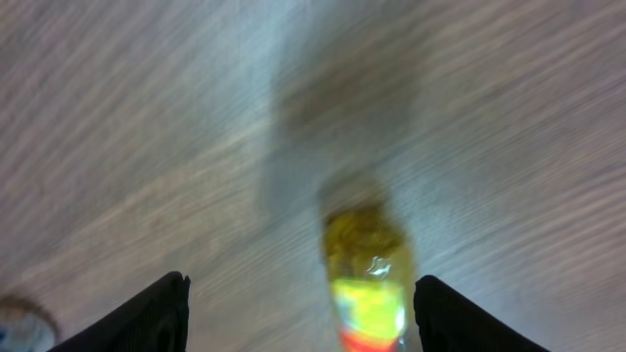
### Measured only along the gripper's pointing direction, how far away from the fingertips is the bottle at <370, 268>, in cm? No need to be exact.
8 cm

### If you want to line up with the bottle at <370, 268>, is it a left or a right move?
Right

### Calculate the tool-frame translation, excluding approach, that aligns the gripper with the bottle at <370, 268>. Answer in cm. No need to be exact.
Right 4 cm, down 6 cm

